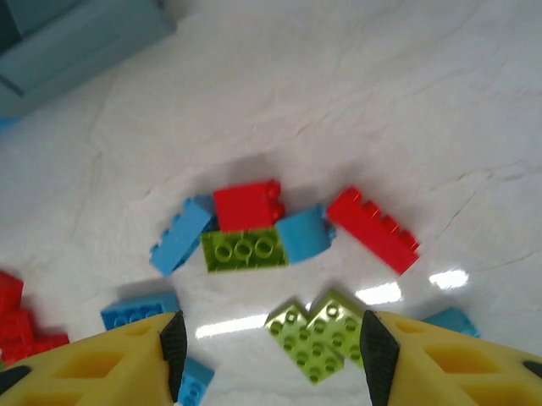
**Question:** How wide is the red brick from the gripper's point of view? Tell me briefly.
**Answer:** 0.025 m or so.

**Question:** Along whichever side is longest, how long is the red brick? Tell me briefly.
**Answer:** Probably 0.064 m.

